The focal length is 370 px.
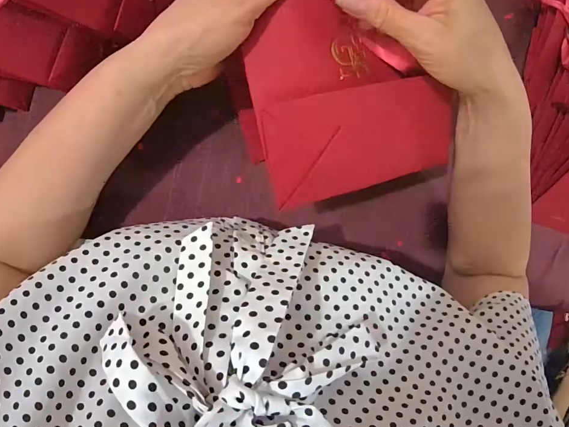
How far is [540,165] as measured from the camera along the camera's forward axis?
34.7 centimetres

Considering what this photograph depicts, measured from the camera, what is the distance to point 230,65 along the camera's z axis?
220 millimetres

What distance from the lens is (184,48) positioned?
7.22 inches

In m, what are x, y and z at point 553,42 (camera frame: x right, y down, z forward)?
(0.318, -0.196, 0.315)

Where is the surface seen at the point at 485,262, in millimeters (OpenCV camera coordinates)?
(174, 44, 287)

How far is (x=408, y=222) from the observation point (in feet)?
1.124

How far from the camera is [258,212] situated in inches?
11.89

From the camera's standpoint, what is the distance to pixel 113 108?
19.8cm

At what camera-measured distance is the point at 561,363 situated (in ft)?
2.350

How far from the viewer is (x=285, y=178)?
0.232 m

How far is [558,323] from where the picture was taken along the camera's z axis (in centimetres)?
75.5

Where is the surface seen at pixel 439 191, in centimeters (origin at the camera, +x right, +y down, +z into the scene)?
(15.6, -2.2, 35.3)
